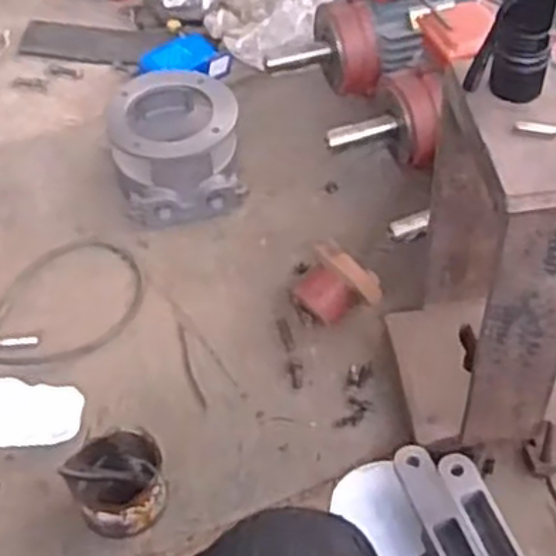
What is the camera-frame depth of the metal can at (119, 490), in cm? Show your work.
Opposite edges: (117, 428), (116, 538)
Physical size across the line of sight: about 12.5 cm
Size in the image = sqrt((117 - 116)^2 + (538 - 428)^2) = 110 px
Focal length: about 870 px
Depth = focal length * physical size / size in the image = 870 * 12.5 / 110 = 98.9 cm
